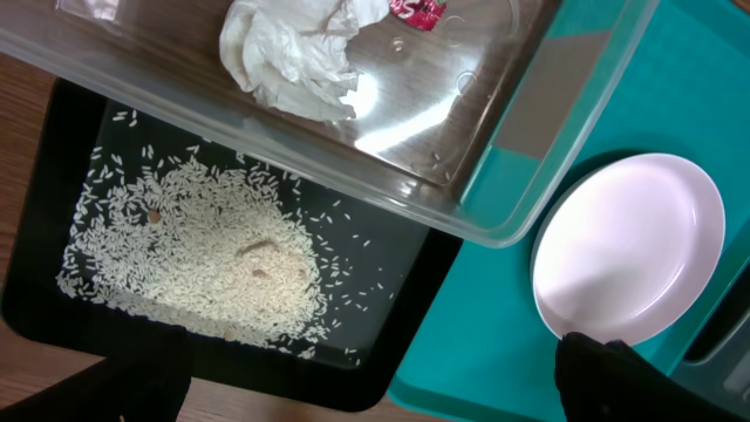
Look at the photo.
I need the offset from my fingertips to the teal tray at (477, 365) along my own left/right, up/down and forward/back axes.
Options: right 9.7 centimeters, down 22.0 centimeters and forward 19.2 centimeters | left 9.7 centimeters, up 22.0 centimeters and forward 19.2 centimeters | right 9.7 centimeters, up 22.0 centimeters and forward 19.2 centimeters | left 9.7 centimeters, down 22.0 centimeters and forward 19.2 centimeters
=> right 9.7 centimeters, down 22.0 centimeters and forward 19.2 centimeters
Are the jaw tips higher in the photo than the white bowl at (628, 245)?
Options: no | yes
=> no
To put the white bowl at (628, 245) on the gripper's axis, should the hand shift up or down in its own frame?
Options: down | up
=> down
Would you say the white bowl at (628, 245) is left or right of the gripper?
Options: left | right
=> right
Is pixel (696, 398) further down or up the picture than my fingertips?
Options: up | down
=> down
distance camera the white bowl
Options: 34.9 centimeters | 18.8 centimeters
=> 34.9 centimeters
